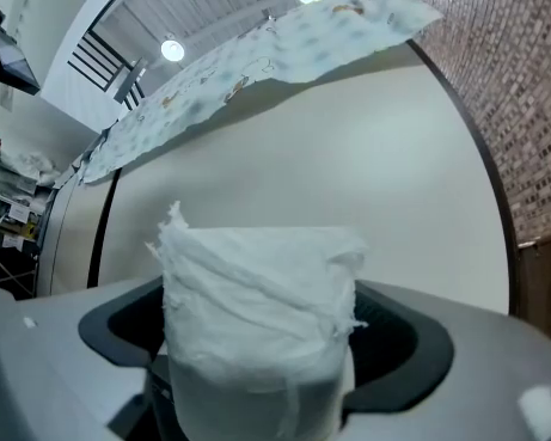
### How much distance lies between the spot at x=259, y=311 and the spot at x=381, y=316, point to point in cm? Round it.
5 centimeters

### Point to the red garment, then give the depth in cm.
not in frame

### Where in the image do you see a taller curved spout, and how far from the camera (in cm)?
not in frame

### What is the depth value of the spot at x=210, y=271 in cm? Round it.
8 centimeters

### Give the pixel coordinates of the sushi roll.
not visible

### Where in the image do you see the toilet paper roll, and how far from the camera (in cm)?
x=257, y=332, 7 centimeters

